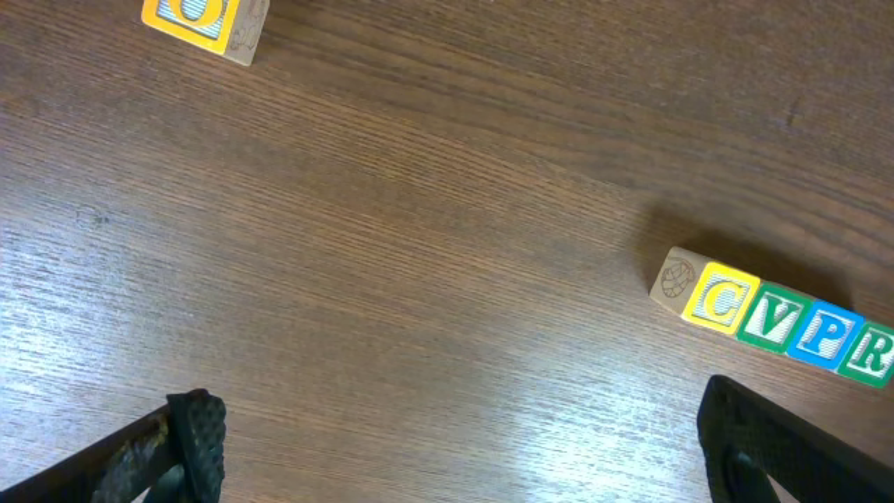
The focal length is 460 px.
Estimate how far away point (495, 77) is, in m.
0.209
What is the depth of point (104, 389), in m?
0.228
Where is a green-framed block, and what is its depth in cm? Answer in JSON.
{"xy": [780, 306], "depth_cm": 21.1}
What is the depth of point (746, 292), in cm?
20.9
